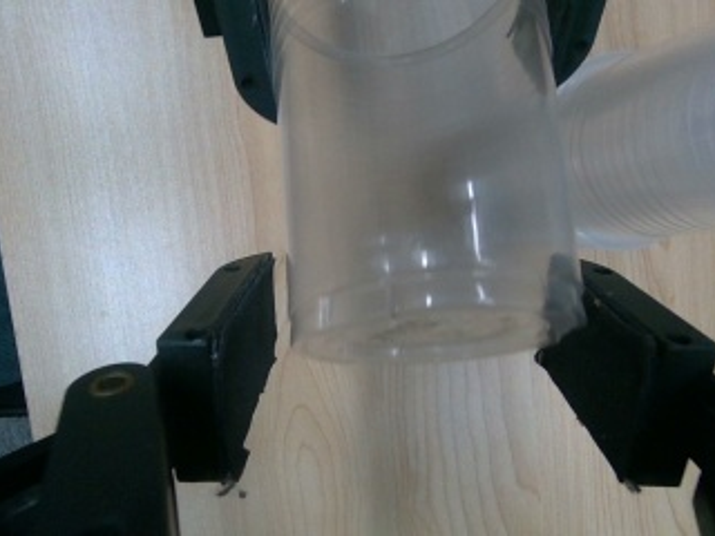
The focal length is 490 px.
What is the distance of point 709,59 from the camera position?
116 millimetres

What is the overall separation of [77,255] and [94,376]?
0.607 feet

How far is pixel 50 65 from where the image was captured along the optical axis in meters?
0.220

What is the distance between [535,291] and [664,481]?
3.5 centimetres

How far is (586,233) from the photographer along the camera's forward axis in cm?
17.3

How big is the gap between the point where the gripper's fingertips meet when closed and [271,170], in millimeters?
149

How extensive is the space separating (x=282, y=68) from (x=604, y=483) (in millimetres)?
299

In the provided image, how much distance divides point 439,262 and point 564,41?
0.051m

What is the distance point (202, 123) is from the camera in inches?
9.17

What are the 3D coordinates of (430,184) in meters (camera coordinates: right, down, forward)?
(0.012, -0.014, 0.079)

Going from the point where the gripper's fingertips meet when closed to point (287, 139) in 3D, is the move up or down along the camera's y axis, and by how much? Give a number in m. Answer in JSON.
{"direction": "up", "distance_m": 0.033}

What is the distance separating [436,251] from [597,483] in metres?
0.272

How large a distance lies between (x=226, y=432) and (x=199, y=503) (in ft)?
0.663

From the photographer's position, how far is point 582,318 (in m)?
0.084

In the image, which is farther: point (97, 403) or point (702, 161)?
point (702, 161)

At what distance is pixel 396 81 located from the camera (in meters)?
0.088

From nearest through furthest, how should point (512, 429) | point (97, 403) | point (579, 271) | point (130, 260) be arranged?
point (97, 403) → point (579, 271) → point (130, 260) → point (512, 429)

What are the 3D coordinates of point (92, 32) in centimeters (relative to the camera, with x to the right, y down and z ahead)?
(-12.1, -10.8, 22.2)

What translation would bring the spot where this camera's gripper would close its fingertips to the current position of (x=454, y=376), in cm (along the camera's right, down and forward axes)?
(4.3, 5.2, 15.1)

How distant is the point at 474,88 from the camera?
78mm

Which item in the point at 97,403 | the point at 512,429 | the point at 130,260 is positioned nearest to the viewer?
the point at 97,403

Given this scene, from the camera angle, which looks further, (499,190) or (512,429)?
(512,429)

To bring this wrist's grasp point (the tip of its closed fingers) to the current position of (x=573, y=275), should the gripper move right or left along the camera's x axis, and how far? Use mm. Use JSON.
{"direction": "right", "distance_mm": 27}

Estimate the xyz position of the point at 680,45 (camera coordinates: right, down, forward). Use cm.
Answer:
(8.8, -6.0, 13.0)

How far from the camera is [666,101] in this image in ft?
0.406

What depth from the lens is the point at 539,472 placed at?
0.277 metres

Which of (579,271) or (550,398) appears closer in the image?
(579,271)
